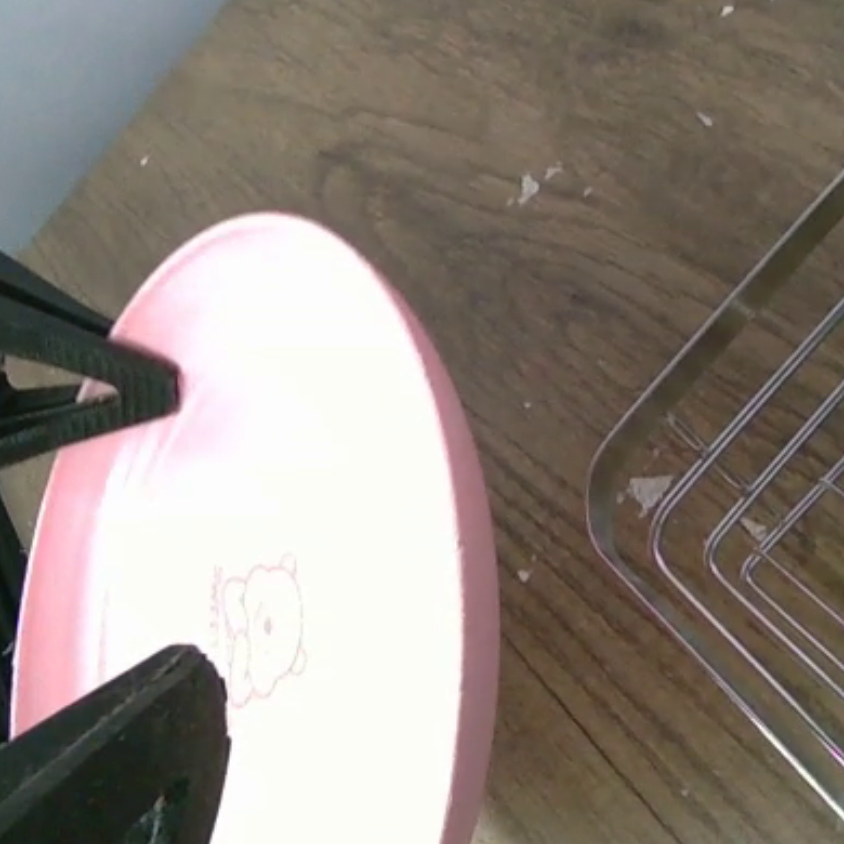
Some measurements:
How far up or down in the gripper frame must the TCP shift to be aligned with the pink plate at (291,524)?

down: 1.9 inches

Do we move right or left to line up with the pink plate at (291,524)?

left

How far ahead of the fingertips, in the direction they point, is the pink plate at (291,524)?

4.1 inches

